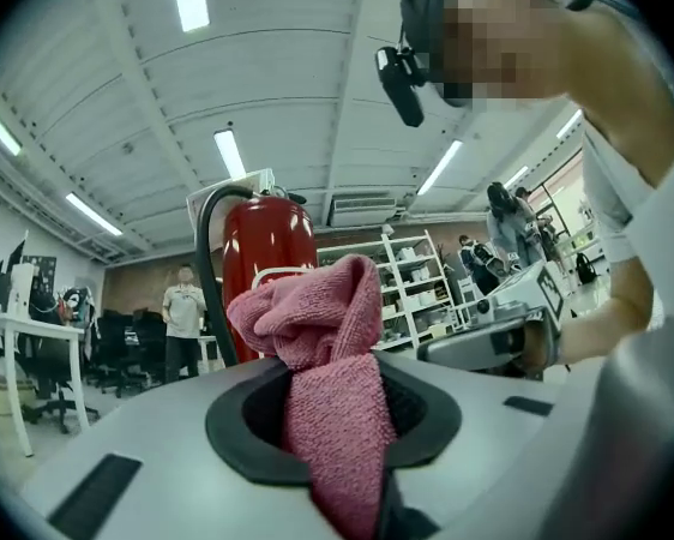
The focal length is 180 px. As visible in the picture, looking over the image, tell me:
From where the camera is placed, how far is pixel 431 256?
10.270 ft

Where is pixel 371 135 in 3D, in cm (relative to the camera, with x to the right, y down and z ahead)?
(47.5, -183.1, 210.2)

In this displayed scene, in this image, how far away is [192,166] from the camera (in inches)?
71.57

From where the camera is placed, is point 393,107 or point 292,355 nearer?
point 292,355

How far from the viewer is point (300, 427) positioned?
74 mm

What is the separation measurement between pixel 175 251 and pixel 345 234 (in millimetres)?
3606

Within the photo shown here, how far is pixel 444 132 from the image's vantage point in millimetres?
2133

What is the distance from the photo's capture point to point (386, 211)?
11.493 ft

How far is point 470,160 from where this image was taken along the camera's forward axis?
8.906 ft

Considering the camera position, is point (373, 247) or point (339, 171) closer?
point (339, 171)

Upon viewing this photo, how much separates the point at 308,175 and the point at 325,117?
3.197ft

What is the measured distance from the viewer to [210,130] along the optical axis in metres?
1.481

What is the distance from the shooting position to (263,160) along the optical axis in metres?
2.128

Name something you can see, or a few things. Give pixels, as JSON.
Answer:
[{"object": "cloth", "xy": [326, 360]}, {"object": "extinguisher", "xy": [263, 246]}]

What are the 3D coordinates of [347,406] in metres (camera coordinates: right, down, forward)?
(0.005, 0.064, 0.074)

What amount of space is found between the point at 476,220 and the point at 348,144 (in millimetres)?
4485

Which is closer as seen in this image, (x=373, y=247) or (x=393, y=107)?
(x=393, y=107)

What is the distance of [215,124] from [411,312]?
3.761 m
